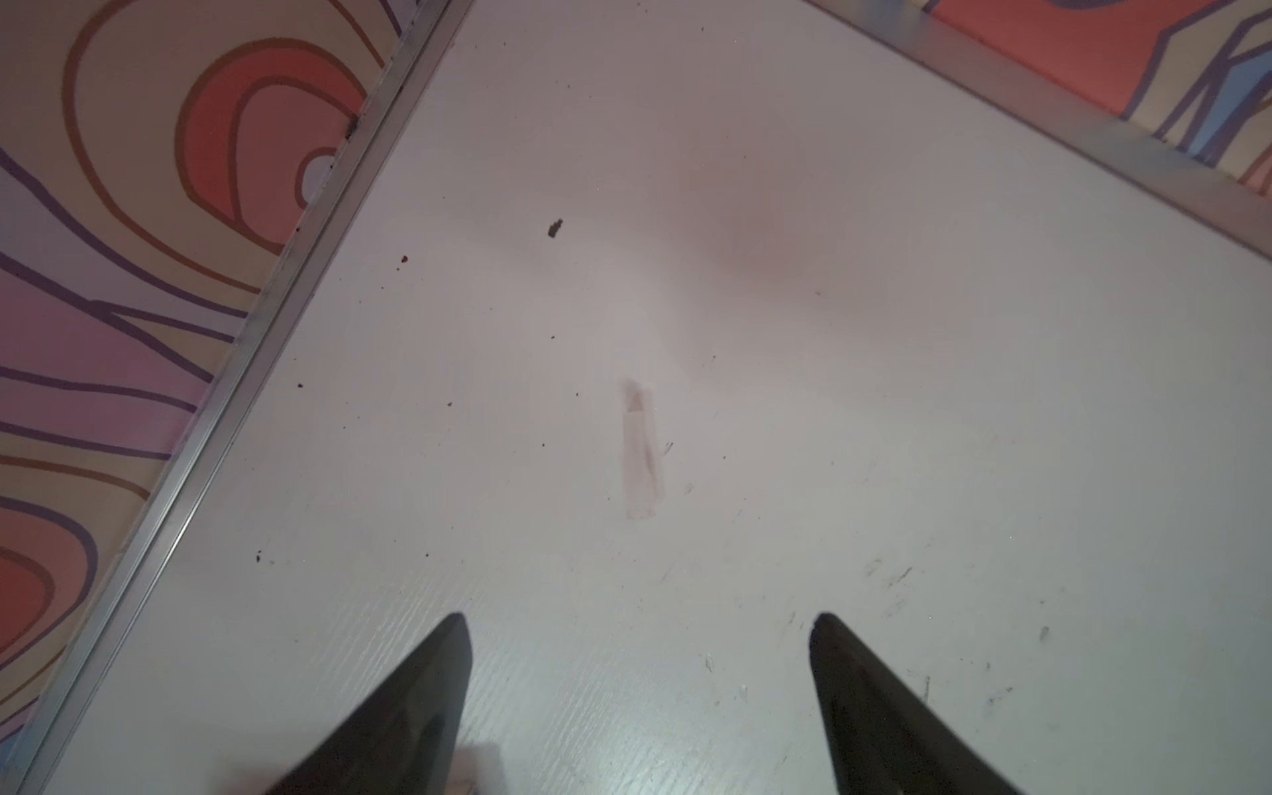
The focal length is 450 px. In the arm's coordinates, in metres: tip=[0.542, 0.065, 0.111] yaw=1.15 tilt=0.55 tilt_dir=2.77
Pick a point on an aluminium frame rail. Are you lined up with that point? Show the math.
Aluminium frame rail: at (206, 413)
Where the gripper would land: (644, 537)
Error right in the picture ≈ -0.244 m
Error up in the picture ≈ 0.052 m
Picture right, in the arm's axes = (cos(yaw), sin(yaw)) = (cos(1.15), sin(1.15)) = (0.408, 0.913)
Picture up, in the arm's axes = (-sin(yaw), cos(yaw)) = (-0.913, 0.408)
Move = error right × picture right + error up × picture up = -0.244 × (0.408, 0.913) + 0.052 × (-0.913, 0.408) = (-0.147, -0.202) m
Target = tip + move = (0.542, 0.065) + (-0.147, -0.202) = (0.395, -0.137) m
Distance to move = √((-0.147)² + (-0.202)²) = 0.250 m
Lined up (within 0.02 m)? 0.250 ≥ 0.02, so no
